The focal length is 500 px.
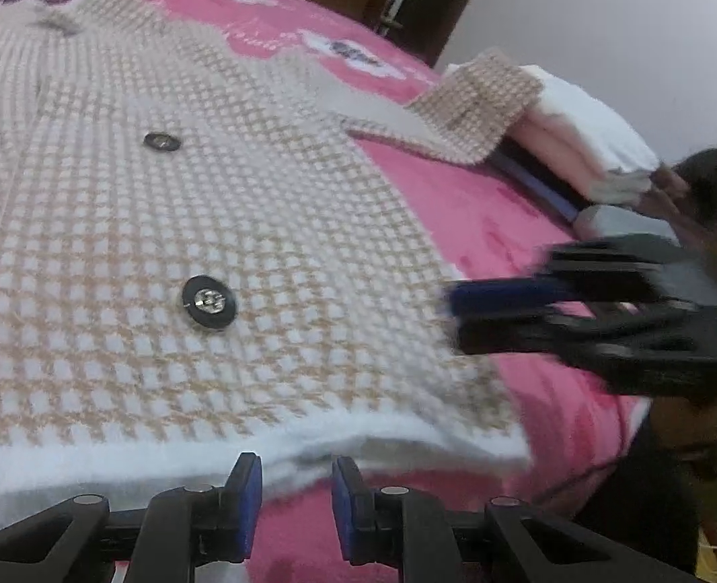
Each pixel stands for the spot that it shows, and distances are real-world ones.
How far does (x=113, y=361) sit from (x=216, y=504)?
10.2 centimetres

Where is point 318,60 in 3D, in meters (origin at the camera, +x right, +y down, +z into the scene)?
(-0.055, -0.374, 0.753)

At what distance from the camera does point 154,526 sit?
78 millimetres

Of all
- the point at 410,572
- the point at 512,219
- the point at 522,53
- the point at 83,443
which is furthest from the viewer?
the point at 522,53

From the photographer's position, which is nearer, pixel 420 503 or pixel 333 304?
pixel 420 503

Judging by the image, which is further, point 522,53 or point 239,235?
point 522,53

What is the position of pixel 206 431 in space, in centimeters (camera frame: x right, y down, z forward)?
(-5.4, 5.0, 16.9)

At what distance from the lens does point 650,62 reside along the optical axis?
137.8 centimetres

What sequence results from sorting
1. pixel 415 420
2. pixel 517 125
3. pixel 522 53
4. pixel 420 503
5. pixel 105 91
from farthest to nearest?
pixel 522 53 > pixel 517 125 > pixel 105 91 > pixel 415 420 > pixel 420 503

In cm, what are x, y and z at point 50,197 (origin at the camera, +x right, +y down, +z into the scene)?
(-16.2, -5.5, 23.1)

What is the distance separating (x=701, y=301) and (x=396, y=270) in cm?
18.9

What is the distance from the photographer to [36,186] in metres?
0.23

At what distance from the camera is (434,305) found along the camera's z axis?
0.32 metres

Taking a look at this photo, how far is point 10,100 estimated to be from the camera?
0.30 metres

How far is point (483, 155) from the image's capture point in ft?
2.09

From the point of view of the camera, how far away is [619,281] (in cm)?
23.6

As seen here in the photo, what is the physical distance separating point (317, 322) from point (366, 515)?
0.15 meters

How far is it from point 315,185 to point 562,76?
1716mm

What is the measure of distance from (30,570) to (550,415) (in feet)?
1.03

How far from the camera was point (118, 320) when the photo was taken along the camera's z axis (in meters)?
0.19

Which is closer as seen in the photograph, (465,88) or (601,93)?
(465,88)

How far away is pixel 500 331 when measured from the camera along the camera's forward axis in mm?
222

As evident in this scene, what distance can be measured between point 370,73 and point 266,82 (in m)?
0.38
